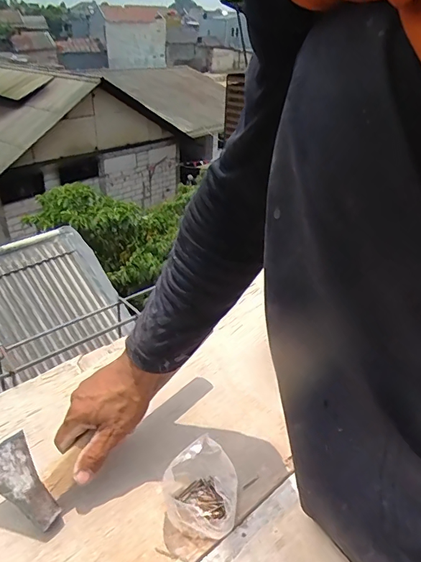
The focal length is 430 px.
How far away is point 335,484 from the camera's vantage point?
34.0cm

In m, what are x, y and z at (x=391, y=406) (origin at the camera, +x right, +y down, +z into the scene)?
(0.127, 0.088, 0.304)

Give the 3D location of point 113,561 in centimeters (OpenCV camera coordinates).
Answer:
(-9.7, 28.0, 43.3)

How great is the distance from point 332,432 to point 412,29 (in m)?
0.264

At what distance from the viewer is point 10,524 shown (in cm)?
45.6

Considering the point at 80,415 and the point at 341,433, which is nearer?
the point at 341,433

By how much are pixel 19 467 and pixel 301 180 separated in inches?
16.40

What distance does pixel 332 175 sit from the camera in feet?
0.763

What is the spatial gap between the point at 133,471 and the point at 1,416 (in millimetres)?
198

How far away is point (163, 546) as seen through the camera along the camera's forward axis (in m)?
0.447

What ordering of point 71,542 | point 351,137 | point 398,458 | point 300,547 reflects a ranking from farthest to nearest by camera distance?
point 71,542
point 300,547
point 398,458
point 351,137

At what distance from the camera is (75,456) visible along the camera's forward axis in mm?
477

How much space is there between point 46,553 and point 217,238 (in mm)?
359

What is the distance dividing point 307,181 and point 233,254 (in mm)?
193

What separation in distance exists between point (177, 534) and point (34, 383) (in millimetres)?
303

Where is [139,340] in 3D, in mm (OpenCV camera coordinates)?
(-77, 64, 470)

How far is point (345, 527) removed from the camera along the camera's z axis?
1.112 feet

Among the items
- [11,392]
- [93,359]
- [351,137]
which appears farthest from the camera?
[93,359]

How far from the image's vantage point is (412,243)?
0.242 metres

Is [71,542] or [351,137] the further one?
[71,542]

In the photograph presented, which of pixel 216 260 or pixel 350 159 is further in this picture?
pixel 216 260

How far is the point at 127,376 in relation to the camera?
0.477 m

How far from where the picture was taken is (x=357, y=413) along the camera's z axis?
0.312 m
